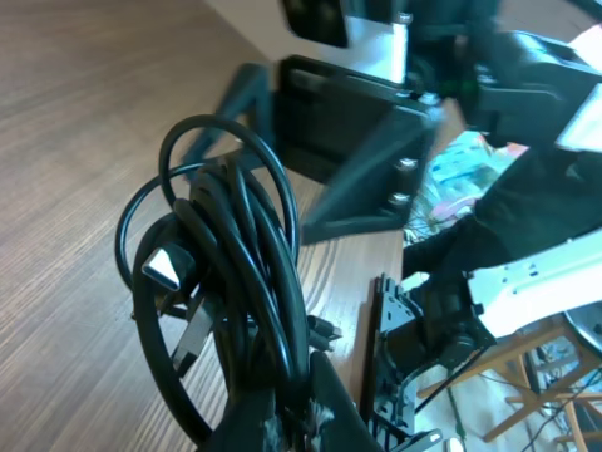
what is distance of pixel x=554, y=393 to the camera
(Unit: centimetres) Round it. Maybe 198 centimetres.
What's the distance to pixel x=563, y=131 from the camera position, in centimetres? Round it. It's roughly 28 centimetres from the lens.
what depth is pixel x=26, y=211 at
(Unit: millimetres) The camera is 365 millimetres from pixel x=26, y=211.
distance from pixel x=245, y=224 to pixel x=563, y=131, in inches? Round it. Roughly 11 inches.
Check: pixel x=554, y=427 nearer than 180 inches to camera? Yes.
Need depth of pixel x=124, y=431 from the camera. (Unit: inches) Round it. 12 inches, roughly.
